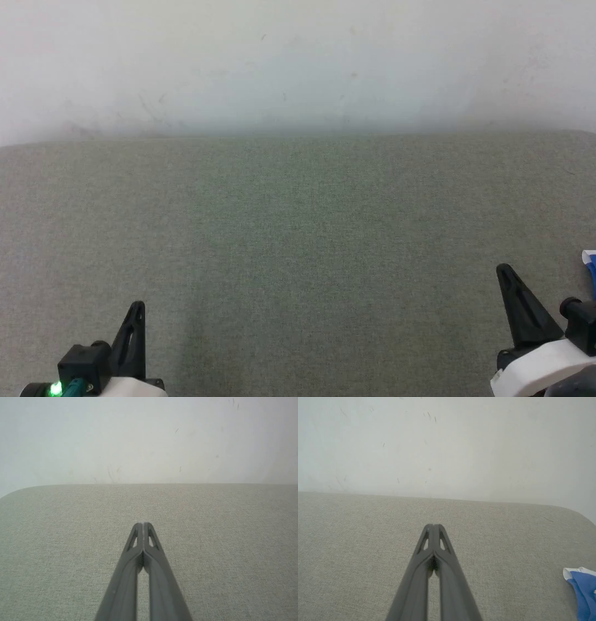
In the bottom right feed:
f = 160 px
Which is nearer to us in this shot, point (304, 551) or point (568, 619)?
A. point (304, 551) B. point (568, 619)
B.
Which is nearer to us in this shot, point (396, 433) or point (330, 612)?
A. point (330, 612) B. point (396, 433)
A.
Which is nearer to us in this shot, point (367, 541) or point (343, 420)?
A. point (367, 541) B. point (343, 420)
A.
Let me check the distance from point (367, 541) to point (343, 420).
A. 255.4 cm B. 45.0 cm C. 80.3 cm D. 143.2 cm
B.
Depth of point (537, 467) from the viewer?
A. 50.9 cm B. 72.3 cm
A.
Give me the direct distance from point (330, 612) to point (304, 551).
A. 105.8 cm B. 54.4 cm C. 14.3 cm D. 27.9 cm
C.
